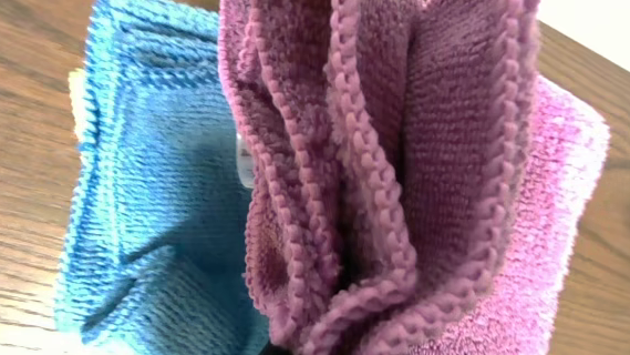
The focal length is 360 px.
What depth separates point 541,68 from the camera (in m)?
0.24

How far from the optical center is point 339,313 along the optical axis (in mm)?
64

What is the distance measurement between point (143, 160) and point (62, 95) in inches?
2.98

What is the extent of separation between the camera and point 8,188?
16.2cm

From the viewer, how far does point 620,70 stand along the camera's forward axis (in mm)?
268

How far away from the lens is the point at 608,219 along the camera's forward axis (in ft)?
0.86

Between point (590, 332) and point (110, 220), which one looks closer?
point (110, 220)

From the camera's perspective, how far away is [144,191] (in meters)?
0.13

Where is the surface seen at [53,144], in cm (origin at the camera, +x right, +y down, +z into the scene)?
(-11.8, -1.5, 16.6)

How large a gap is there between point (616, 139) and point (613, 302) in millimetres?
124

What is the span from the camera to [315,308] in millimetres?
69

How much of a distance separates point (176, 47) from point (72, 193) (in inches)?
3.74

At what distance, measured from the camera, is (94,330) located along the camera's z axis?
0.375ft

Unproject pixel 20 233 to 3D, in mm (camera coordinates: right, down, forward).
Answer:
(-130, 25, 163)

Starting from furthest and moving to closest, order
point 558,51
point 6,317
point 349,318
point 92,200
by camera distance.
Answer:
point 558,51 → point 6,317 → point 92,200 → point 349,318

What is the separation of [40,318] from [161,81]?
0.414ft

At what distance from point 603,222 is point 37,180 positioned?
1.168 ft

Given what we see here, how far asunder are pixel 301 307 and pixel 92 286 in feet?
0.28

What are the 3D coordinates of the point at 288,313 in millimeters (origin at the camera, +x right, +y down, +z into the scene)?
(-5, 26, 71)

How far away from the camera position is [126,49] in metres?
0.12

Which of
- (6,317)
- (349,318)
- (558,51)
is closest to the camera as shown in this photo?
(349,318)

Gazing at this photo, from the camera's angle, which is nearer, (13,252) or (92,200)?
(92,200)

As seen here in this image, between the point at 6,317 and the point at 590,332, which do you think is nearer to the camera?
the point at 6,317
